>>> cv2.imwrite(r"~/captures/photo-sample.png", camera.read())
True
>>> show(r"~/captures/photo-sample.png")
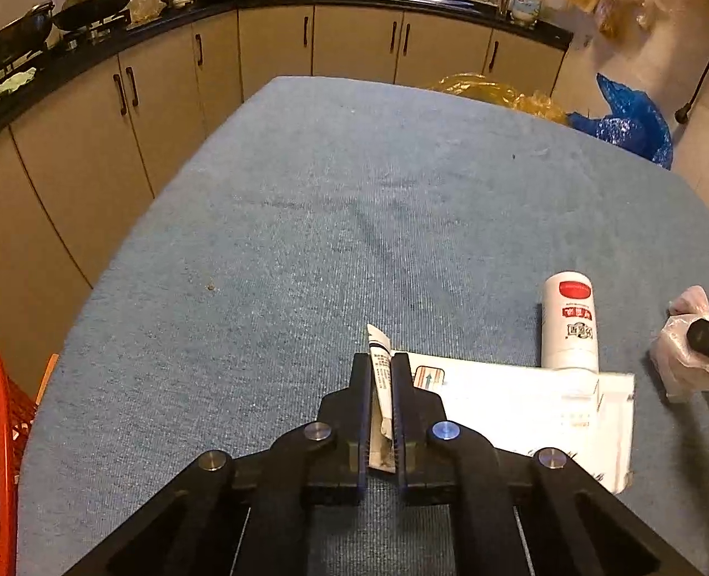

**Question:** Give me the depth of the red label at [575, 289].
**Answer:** That's 146 mm.

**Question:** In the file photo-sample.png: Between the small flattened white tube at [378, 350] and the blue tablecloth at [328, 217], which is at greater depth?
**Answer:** That would be the blue tablecloth.

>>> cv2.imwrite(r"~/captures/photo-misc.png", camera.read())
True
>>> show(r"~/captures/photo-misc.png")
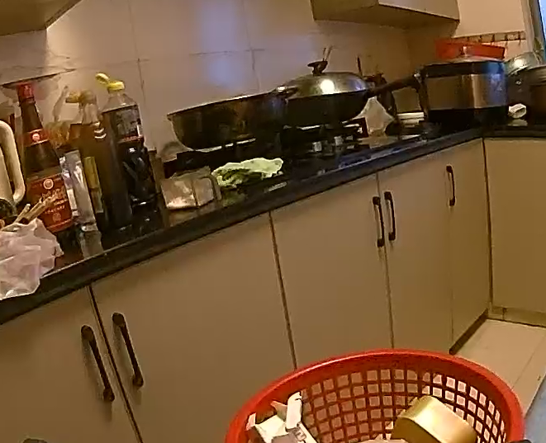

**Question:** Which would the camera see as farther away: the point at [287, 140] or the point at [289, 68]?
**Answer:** the point at [289, 68]

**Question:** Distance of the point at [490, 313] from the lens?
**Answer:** Its depth is about 1910 mm.

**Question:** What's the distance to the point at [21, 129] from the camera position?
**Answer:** Maybe 810 mm.

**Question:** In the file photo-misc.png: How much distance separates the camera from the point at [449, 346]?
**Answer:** 1638 mm.

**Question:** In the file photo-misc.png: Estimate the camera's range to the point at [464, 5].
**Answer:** Somewhere near 2160 mm.

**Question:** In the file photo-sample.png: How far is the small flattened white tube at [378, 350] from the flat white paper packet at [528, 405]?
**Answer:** About 61 mm apart.

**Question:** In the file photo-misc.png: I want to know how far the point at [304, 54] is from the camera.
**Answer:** The depth is 1863 mm.

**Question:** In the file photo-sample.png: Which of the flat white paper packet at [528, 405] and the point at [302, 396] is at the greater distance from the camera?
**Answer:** The more distant is the point at [302, 396].

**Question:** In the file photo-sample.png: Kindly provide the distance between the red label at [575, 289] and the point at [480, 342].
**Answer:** Around 57 mm, point to point.

